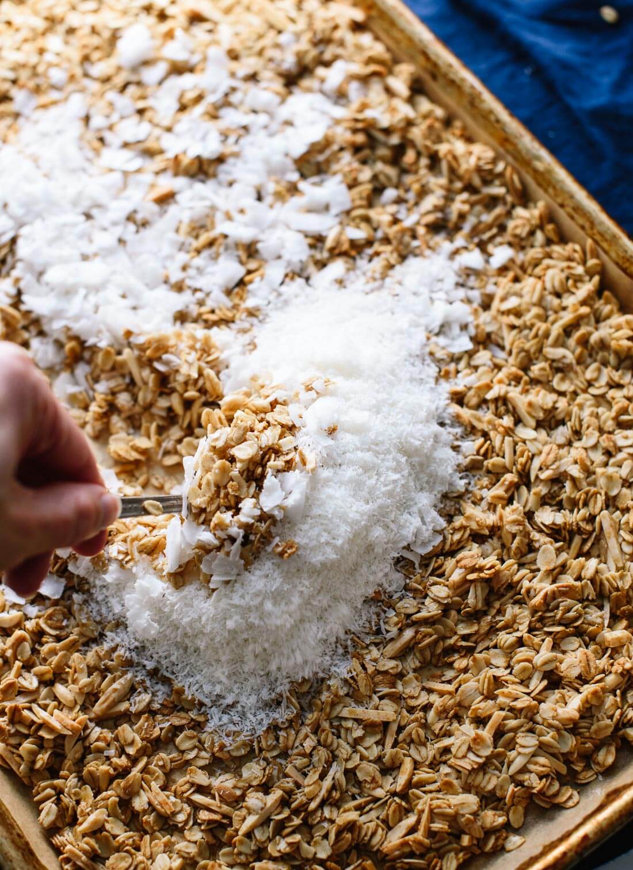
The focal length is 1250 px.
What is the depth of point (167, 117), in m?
0.703
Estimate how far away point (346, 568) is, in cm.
57.8
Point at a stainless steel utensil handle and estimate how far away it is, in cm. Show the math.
Pixel: (140, 500)
Edge pixels: (121, 506), (182, 502)
Size in the image = √((182 - 121)² + (506 - 502)²) = 61 px
Actual size ≈ 2.9 cm
Distance = focal length × actual size / size in the image = 1250 × 2.9 / 61 = 59.4 cm
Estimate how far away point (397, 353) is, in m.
0.623
